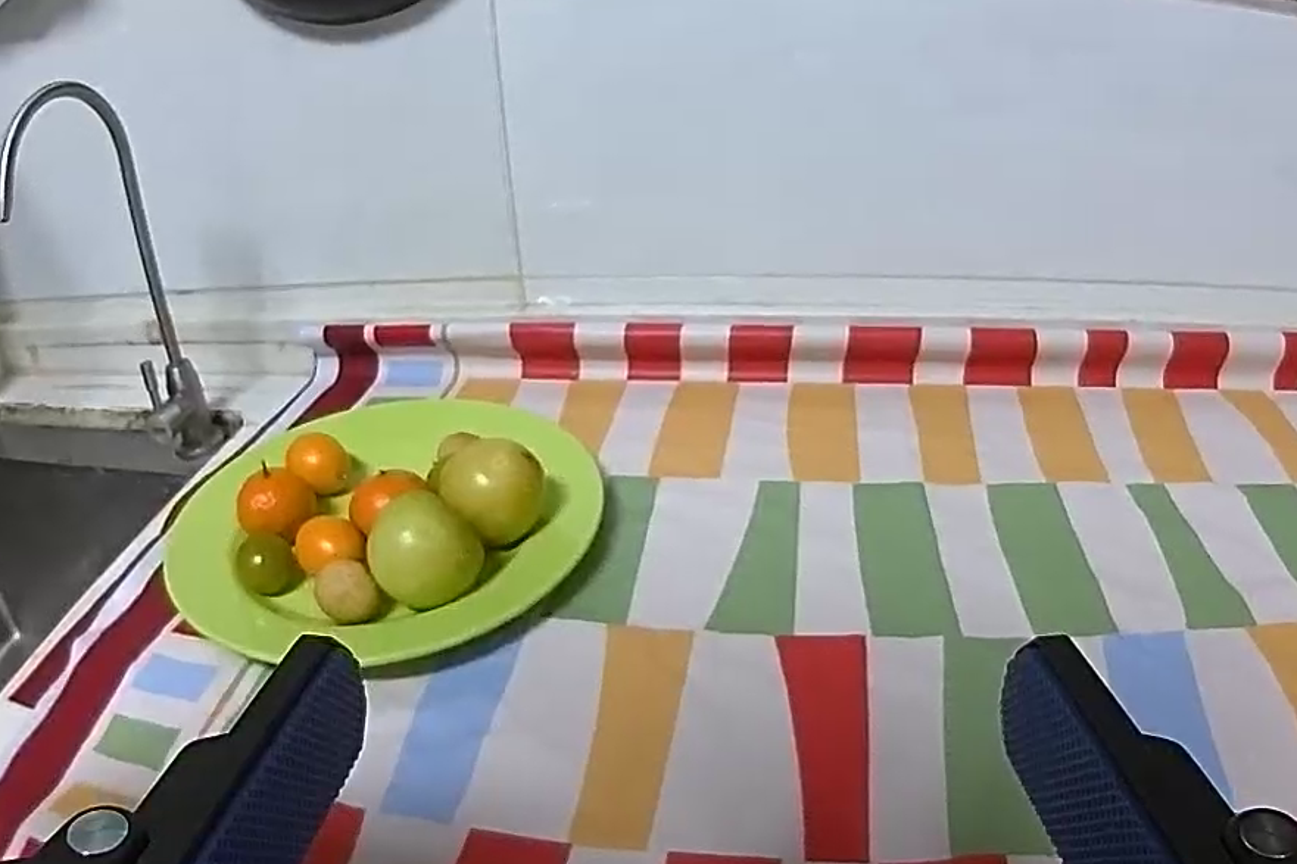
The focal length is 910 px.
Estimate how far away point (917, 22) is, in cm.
47.3
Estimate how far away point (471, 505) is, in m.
0.39
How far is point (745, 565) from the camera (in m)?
0.40
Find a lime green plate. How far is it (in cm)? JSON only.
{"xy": [395, 433], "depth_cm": 49.9}
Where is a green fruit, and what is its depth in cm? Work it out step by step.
Pixel: (420, 546)
Opposite edges: (379, 515), (464, 590)
Size in pixels = sqrt((464 - 379)^2 + (590 - 515)^2) = 113 px
Physical size: about 4.7 cm
Depth = focal length * physical size / size in pixels = 910 * 4.7 / 113 = 37.8 cm
